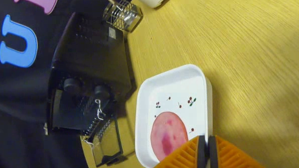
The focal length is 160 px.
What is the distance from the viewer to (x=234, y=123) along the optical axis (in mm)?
180

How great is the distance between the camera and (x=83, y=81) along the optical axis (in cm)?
31.7

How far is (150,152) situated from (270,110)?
182 mm

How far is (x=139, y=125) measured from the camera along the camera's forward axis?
0.255m

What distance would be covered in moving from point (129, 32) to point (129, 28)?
27 millimetres

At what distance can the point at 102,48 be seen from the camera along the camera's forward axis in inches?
15.22

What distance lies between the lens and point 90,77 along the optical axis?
318 mm

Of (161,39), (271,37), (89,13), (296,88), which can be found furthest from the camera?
(89,13)

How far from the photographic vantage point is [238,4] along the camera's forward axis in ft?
0.698

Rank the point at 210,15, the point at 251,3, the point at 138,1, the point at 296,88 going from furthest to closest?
the point at 138,1 → the point at 210,15 → the point at 251,3 → the point at 296,88

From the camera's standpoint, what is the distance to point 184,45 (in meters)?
0.293

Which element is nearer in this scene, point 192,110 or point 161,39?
point 192,110

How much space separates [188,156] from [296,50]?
0.180m

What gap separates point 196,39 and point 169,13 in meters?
0.146

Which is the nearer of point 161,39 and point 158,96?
point 158,96

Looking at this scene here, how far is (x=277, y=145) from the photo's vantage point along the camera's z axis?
129 mm

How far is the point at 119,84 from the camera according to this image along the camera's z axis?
36.0 cm

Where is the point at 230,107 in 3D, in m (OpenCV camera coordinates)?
(0.101, 0.037, 0.191)

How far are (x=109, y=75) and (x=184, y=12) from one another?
21.8 cm

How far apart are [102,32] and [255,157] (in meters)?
0.458

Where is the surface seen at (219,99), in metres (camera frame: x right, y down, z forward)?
(0.092, 0.025, 0.207)

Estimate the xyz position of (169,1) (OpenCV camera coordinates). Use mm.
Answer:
(38, -243, 381)

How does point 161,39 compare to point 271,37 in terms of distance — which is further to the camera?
point 161,39
